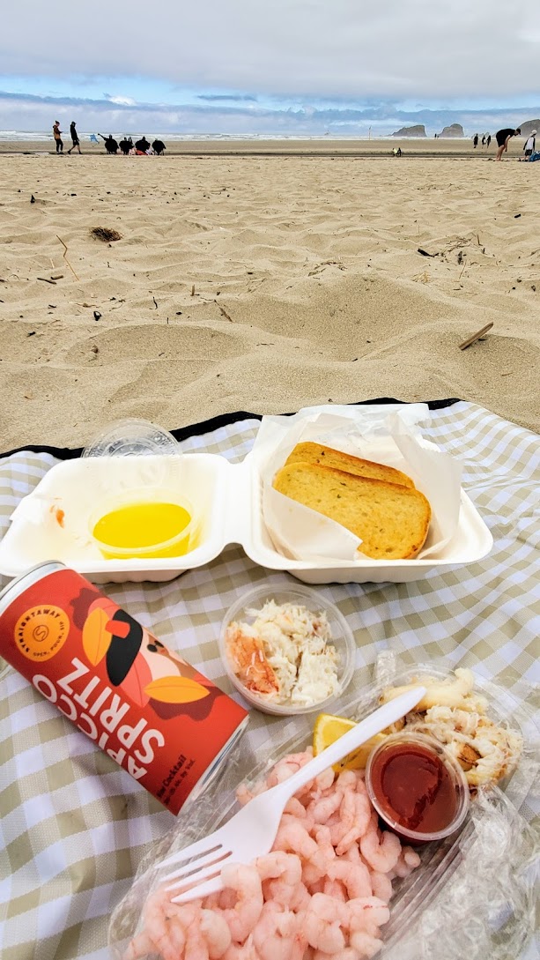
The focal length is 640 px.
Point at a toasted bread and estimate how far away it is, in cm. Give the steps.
Pixel: (362, 507)
Endpoints: (279, 471), (425, 536)
Size in the image = √((425 − 279)² + (536 − 471)²) = 160 px
Physical size ≈ 11.5 cm
Depth = focal length × physical size / size in the image = 640 × 11.5 / 160 = 46.0 cm
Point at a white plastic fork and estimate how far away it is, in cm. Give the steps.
Pixel: (268, 811)
Endpoints: (172, 897), (421, 687)
Size in the image = √((421 − 172)² + (897 − 687)²) = 326 px
Physical size ≈ 14.8 cm
Depth = focal length × physical size / size in the image = 640 × 14.8 / 326 = 29.1 cm
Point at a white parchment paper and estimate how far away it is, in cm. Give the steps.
Pixel: (365, 444)
Endpoints: (262, 483), (461, 467)
Size in the image = √((461 − 262)² + (483 − 467)²) = 200 px
Physical size ≈ 14.8 cm
Depth = focal length × physical size / size in the image = 640 × 14.8 / 200 = 47.4 cm
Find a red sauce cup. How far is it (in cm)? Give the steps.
Pixel: (417, 787)
Endpoints: (386, 738), (448, 835)
Size in the image = √((448 − 386)² + (835 − 738)²) = 115 px
Physical size ≈ 5.4 cm
Depth = focal length × physical size / size in the image = 640 × 5.4 / 115 = 30.1 cm
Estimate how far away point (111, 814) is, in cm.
32.5
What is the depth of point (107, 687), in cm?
31.5
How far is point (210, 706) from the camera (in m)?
0.315
